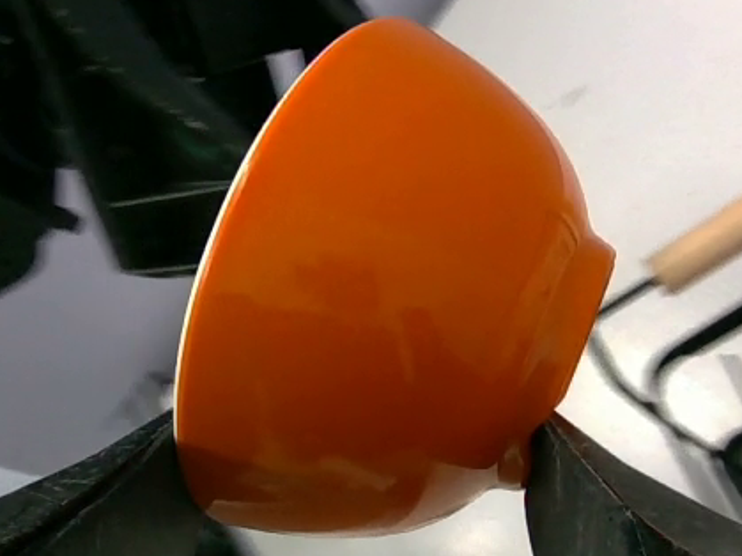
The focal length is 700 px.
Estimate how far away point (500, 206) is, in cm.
11.5
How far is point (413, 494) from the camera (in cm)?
12.3
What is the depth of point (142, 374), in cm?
89.5
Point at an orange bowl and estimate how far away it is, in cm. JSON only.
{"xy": [404, 271], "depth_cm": 10.9}
